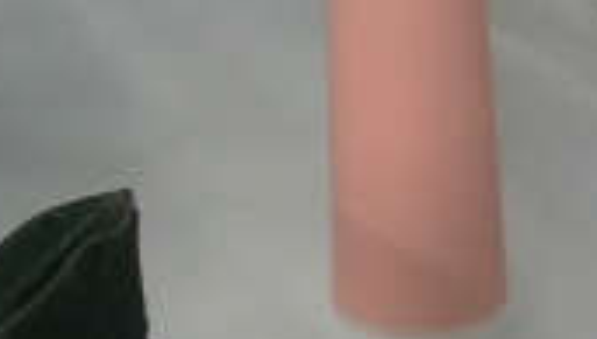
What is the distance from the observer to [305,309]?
0.705ft

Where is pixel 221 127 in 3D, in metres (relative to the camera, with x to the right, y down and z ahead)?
(-0.027, -0.015, 0.281)

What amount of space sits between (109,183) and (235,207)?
0.05m

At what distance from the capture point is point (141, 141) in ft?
0.93

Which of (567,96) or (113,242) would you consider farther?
(567,96)

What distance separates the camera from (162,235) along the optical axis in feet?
0.81

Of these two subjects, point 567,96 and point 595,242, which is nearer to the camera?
point 595,242

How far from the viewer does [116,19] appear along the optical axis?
0.35 meters

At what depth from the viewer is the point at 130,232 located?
90mm

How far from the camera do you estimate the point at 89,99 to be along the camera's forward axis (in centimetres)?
30.7

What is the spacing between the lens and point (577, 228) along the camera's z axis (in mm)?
219

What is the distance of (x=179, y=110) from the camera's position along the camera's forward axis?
0.962 feet

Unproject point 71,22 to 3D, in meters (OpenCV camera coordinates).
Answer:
(-0.100, -0.065, 0.353)

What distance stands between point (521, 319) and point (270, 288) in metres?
0.07

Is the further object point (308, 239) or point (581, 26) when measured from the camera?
point (581, 26)

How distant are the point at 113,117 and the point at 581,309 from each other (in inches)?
7.25
